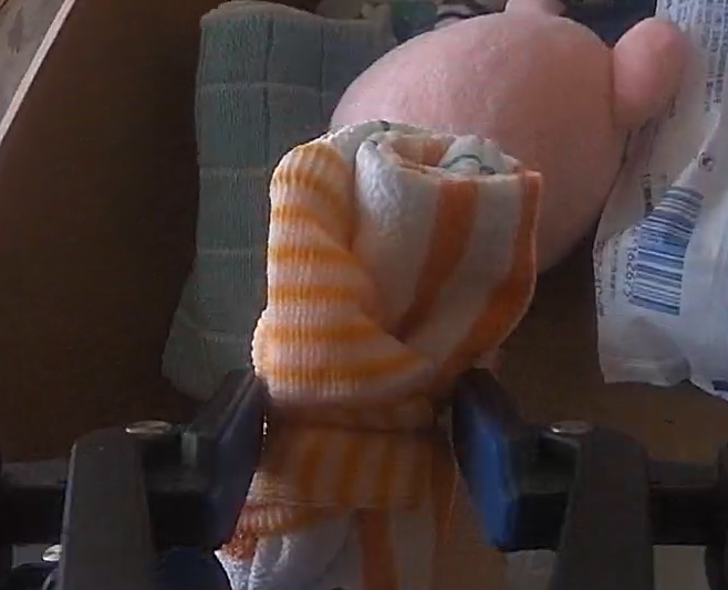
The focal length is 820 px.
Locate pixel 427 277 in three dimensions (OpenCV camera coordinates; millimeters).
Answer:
(10, -3, 125)

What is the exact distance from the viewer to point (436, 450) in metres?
0.13

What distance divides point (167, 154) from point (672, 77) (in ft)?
0.60

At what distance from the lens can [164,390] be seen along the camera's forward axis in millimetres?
314

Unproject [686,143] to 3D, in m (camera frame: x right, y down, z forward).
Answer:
(0.085, -0.039, 0.205)

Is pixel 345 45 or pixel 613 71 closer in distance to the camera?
pixel 613 71

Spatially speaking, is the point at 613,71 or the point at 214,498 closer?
the point at 214,498

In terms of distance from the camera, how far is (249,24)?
0.913 feet

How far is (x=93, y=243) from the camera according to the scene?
28.5 centimetres

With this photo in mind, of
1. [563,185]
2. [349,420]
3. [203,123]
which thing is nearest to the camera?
[349,420]

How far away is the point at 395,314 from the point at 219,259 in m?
0.17

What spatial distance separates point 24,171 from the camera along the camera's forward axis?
262mm

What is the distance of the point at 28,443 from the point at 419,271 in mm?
203

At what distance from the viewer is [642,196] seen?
0.21m

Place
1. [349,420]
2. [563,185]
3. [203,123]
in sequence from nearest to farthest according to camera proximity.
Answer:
[349,420] < [563,185] < [203,123]

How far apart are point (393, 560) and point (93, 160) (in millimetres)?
207

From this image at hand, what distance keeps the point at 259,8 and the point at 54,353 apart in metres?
0.14

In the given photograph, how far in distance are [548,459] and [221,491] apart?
0.129 ft

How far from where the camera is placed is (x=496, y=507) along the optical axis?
9.6 cm

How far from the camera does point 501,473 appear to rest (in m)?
0.10

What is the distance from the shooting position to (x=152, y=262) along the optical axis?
30.4 centimetres

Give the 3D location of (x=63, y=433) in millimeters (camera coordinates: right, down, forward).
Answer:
(-108, 52, 284)

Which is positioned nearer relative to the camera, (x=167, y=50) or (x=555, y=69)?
(x=555, y=69)
